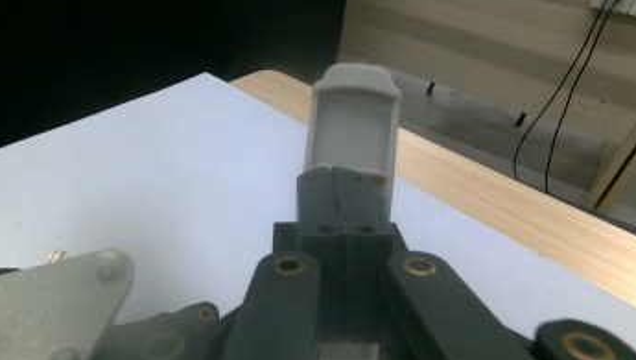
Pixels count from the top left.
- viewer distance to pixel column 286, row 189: 12.9in
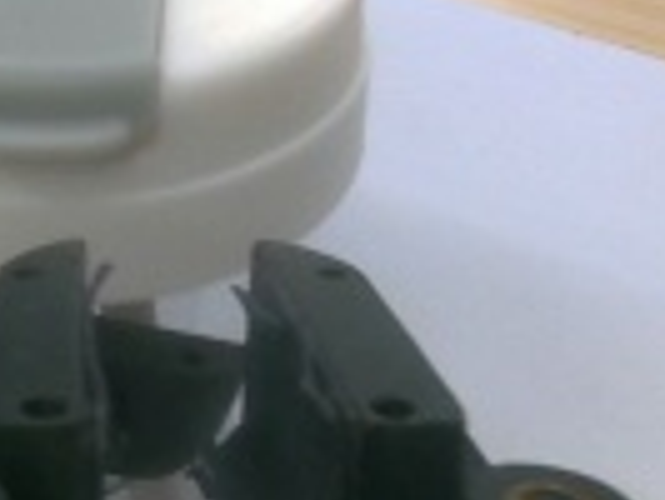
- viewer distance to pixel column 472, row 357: 10.2in
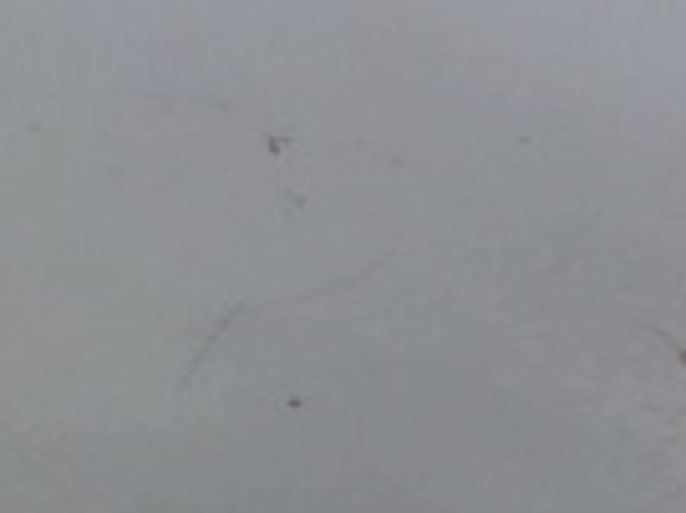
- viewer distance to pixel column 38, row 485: 7.0in
